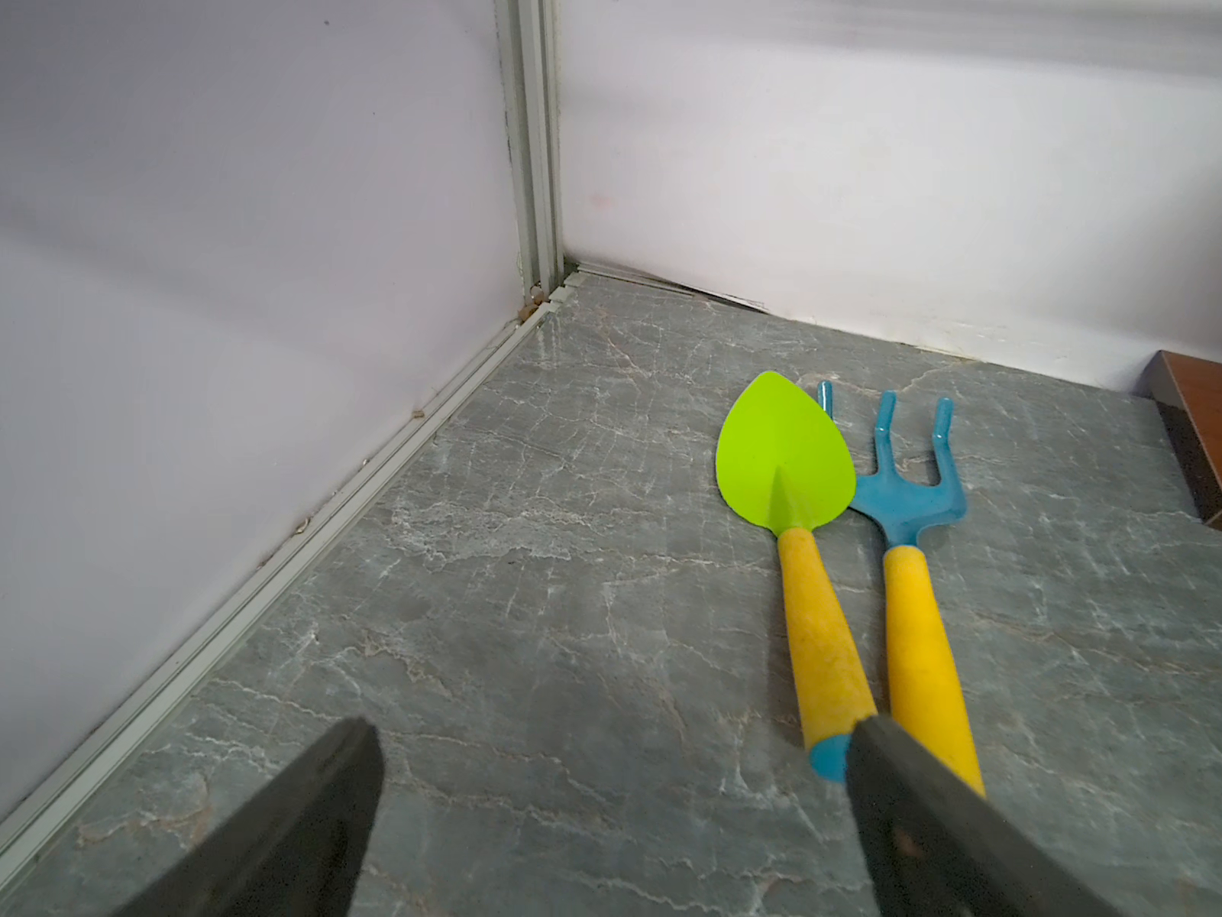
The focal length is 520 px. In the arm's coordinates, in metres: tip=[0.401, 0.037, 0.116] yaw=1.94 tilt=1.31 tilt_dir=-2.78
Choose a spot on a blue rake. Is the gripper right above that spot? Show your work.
Blue rake: pixel (905, 492)
Spot straight below the gripper: (597, 882)
Error right in the picture ≈ 0.160 m
Error up in the picture ≈ 0.150 m
Picture right, in the arm's axes = (cos(yaw), sin(yaw)) = (cos(1.94), sin(1.94)) = (-0.361, 0.933)
Picture up, in the arm's axes = (-sin(yaw), cos(yaw)) = (-0.933, -0.361)
Move = error right · picture right + error up · picture up = 0.160 · (-0.361, 0.933) + 0.150 · (-0.933, -0.361) = (-0.198, 0.095) m
Target = tip + move = (0.401, 0.037) + (-0.198, 0.095) = (0.203, 0.132) m
Distance to move = √((-0.198)² + 0.095²) = 0.220 m
Lined up (within 0.02 m)? 0.220 ≥ 0.02, so no
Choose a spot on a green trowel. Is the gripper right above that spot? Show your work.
Green trowel: pixel (786, 453)
Spot straight below the gripper: (597, 882)
Error right in the picture ≈ 0.103 m
Error up in the picture ≈ 0.175 m
Picture right, in the arm's axes = (cos(yaw), sin(yaw)) = (cos(1.94), sin(1.94)) = (-0.361, 0.933)
Picture up, in the arm's axes = (-sin(yaw), cos(yaw)) = (-0.933, -0.361)
Move = error right · picture right + error up · picture up = 0.103 · (-0.361, 0.933) + 0.175 · (-0.933, -0.361) = (-0.200, 0.033) m
Target = tip + move = (0.401, 0.037) + (-0.200, 0.033) = (0.201, 0.070) m
Distance to move = √((-0.200)² + 0.033²) = 0.203 m
Lined up (within 0.02 m)? 0.203 ≥ 0.02, so no
